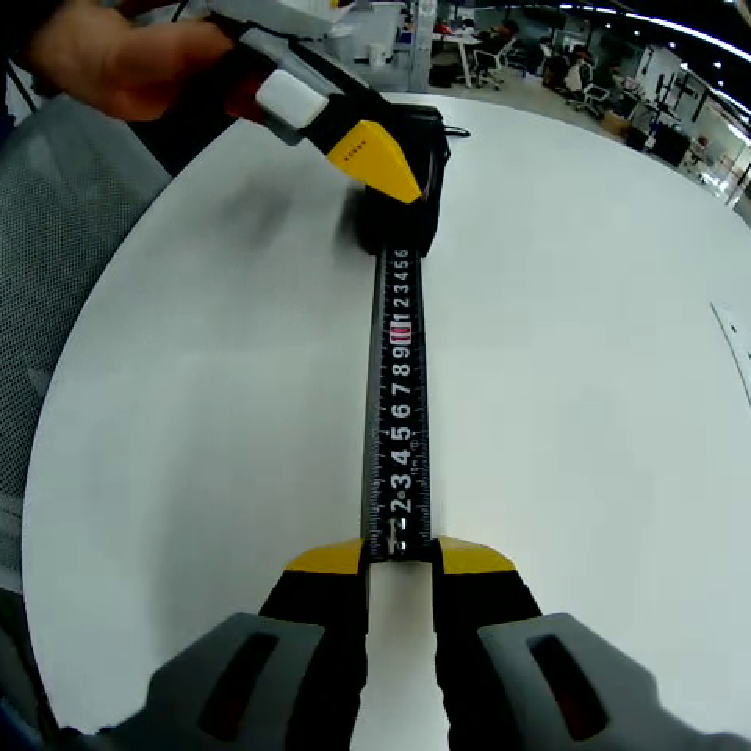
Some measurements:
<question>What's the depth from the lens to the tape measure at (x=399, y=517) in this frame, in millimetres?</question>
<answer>Roughly 116 mm.</answer>
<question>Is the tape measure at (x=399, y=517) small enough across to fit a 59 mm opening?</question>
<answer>Yes.</answer>
